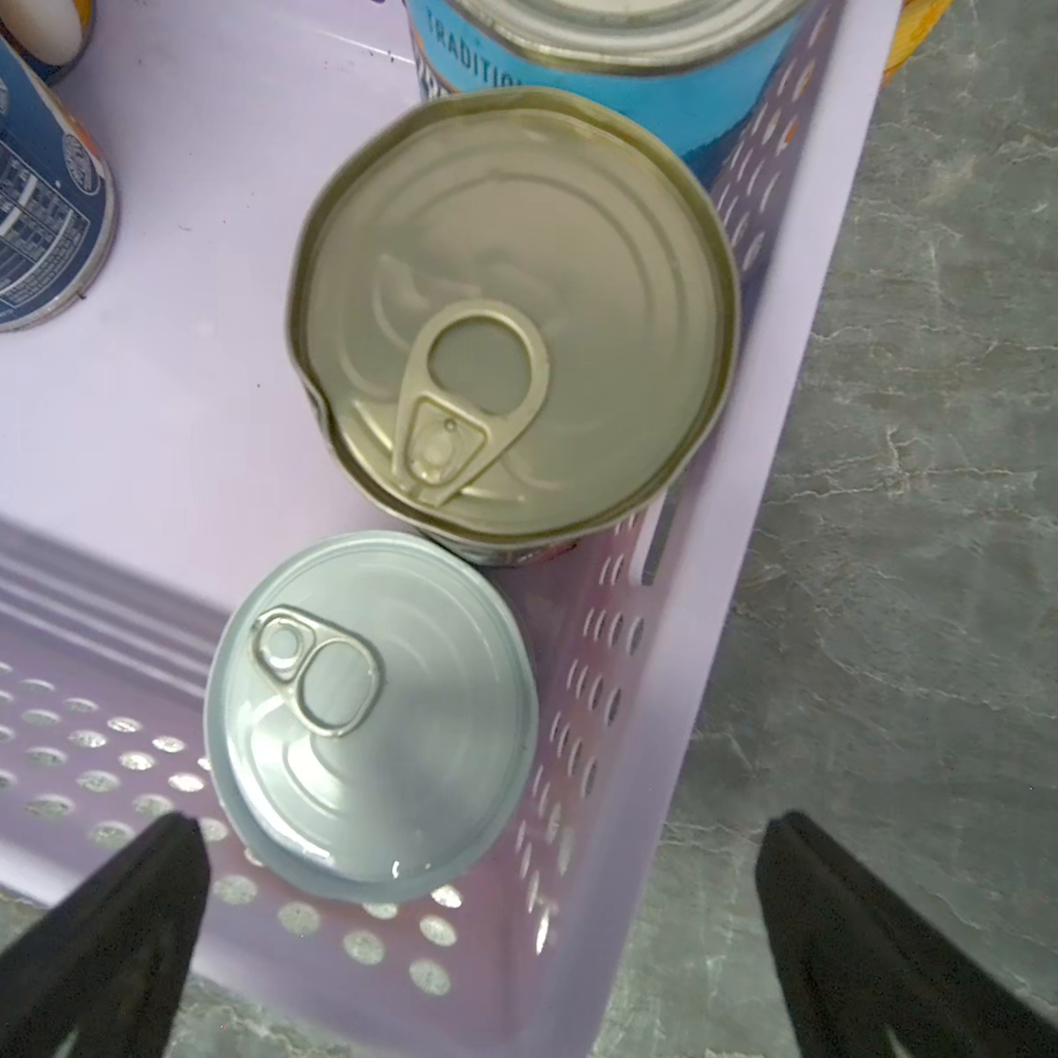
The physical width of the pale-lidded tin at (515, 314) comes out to 73 millimeters.
